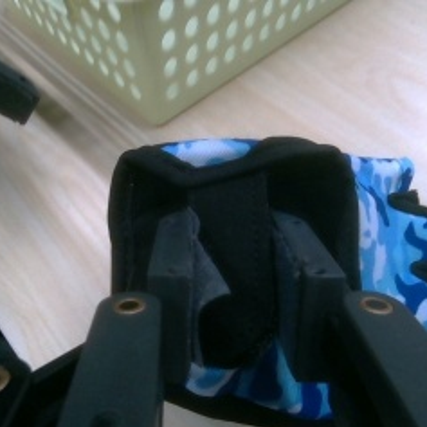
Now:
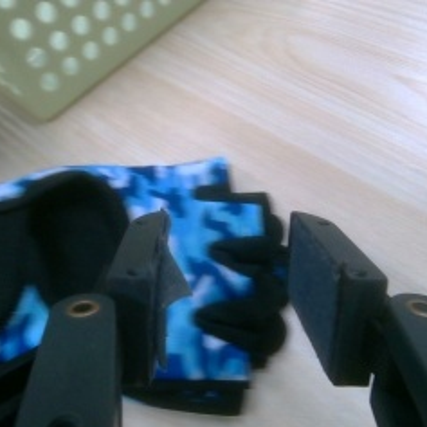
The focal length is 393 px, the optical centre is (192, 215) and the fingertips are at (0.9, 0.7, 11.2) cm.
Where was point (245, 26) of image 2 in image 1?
[350, 61]
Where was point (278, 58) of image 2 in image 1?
[384, 99]
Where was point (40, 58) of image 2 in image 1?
[172, 68]
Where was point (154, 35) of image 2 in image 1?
[261, 56]
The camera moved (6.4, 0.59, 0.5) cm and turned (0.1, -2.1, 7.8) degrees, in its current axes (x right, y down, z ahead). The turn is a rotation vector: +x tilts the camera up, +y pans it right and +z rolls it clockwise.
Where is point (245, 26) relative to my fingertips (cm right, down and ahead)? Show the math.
Match in image 1: (350, 61)
Lens distortion: small
With the camera's turn undone = (350, 61) rotated by (-0.1, 2.1, -7.8) degrees = (344, 38)
Disparity in x = 344 - 245 = 99 px
Pixels from centre = 344 - 192 = 152 px
Depth = (focal length * move right - pixels from centre * move ahead) / disparity = (393 * 6.4 - 152 * 0.5) / 99 = (2515.2 - 76) / 99 = 2439.2 / 99 = 24.6 cm
Right of the camera: about 3.4 cm
Down from the camera: about -12.0 cm
Offset = (right, down, depth) - fingertips = (3.4, -12.0, 24.6) - (0.9, 0.7, 11.2) = (2.5, -12.7, 13.4) cm
Is that point where the fingertips would close? no
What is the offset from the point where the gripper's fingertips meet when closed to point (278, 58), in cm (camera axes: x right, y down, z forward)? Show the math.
Match in image 1: (384, 99)
Lens distortion: small
With the camera's turn undone = (384, 99) rotated by (-0.1, 2.1, -7.8) degrees = (384, 71)
Disparity in x = 384 - 278 = 106 px
Pixels from centre = 384 - 192 = 192 px
Depth = (focal length * move right - pixels from centre * move ahead) / disparity = (393 * 6.4 - 192 * 0.5) / 106 = (2515.2 - 96) / 106 = 2419.2 / 106 = 22.8 cm
Right of the camera = (x - centre x) * depth / focal length = (278 - 192) * 22.8 / 393 = 5.0 cm
Down from the camera = (y - centre y) * depth / focal length = (58 - 215) * 22.8 / 393 = -9.1 cm
Offset = (right, down, depth) - fingertips = (5.0, -9.1, 22.8) - (0.9, 0.7, 11.2) = (4.1, -9.8, 11.6) cm
Is that point where the fingertips would close? no
